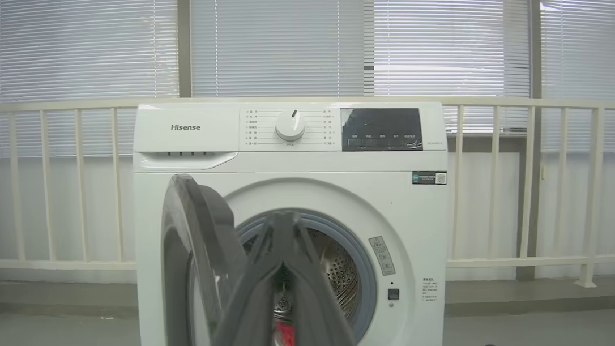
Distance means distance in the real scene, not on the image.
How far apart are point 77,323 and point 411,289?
132.0 centimetres

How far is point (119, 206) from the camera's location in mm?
1078

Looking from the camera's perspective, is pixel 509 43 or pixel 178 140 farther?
pixel 509 43

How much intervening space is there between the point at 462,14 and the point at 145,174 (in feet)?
4.637

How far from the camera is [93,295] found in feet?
3.761

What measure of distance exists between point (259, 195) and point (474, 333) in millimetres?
1073

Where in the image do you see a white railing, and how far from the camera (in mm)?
(524, 201), 1252 mm

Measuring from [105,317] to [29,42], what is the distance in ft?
4.174

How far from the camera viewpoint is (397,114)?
0.515 meters

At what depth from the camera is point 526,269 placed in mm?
1350

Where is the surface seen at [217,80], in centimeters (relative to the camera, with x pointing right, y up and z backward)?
(-39.3, 40.9, -118.1)

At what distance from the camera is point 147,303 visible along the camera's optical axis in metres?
0.470

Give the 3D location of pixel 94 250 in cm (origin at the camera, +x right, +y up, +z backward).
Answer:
(-92.1, -33.5, -112.0)

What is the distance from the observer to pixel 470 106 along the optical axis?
1.239m

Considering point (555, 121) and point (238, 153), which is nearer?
point (238, 153)

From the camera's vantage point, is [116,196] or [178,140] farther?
[116,196]

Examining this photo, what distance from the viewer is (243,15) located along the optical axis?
1.166 meters

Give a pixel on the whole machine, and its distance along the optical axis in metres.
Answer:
(337, 193), 0.500 metres

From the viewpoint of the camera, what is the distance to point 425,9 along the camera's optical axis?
120.5 centimetres
